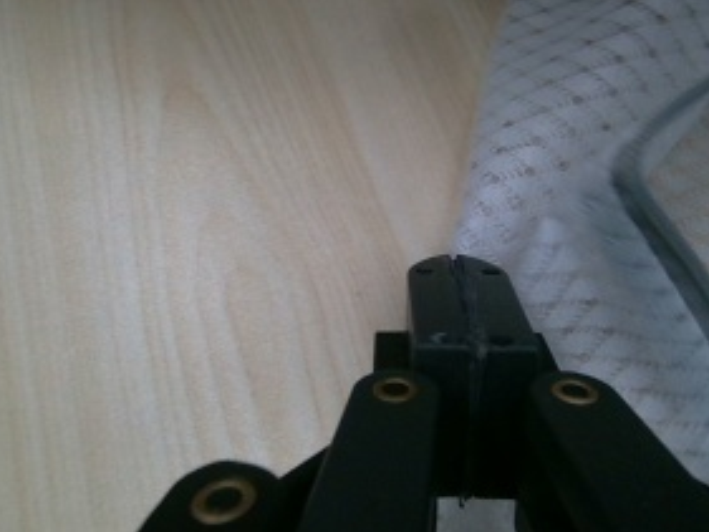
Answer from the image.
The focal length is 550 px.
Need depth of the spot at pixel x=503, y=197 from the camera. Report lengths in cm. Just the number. 9.9
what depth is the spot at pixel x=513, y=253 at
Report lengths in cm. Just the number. 9.4
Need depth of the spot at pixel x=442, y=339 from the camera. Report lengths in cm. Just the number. 7.6
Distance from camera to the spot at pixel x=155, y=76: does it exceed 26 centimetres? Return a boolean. False
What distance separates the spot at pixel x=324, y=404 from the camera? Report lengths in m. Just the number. 0.113
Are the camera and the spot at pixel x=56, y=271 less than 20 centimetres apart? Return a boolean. True
